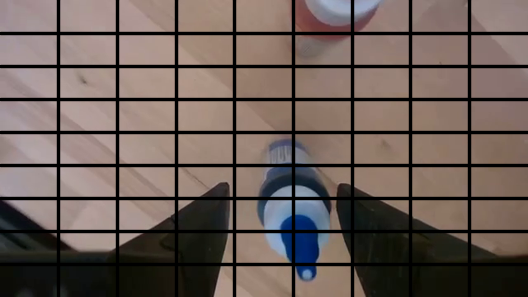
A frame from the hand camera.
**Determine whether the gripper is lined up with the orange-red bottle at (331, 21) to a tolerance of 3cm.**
nope

